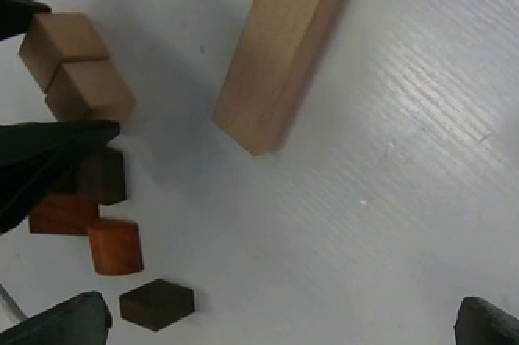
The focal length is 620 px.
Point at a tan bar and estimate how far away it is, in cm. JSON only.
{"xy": [282, 39], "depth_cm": 24.6}
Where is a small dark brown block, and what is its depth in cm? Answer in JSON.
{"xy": [157, 305], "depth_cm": 32.9}
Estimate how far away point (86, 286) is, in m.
0.410
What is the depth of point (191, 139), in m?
0.313
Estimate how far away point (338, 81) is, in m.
0.253
